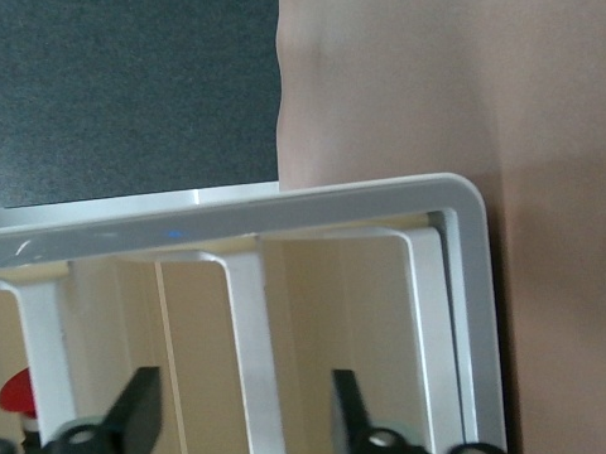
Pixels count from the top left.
The spot at column 481, row 100 — depth? [inches] Roughly is fine. Format: JSON
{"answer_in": 7}
If I drew a straight line from the spot at column 86, row 280 to the spot at column 452, row 236, how long would it be? [inches] Roughly is fine. Format: JSON
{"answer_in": 5}
the depth at the spot at column 86, row 280? [inches] Roughly is fine. Format: JSON
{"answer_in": 7}
Judge whether the spot at column 475, row 425 lies more than 2.9 inches away from the camera. Format: JSON
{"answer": true}
What distance separates the spot at column 323, row 58 from the spot at column 475, row 425? [inches] Roughly is fine. Format: JSON
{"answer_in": 11}
Please tell me the depth of the spot at column 323, row 58 as seen from the camera. [inches] Roughly is fine. Format: JSON
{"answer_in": 14}
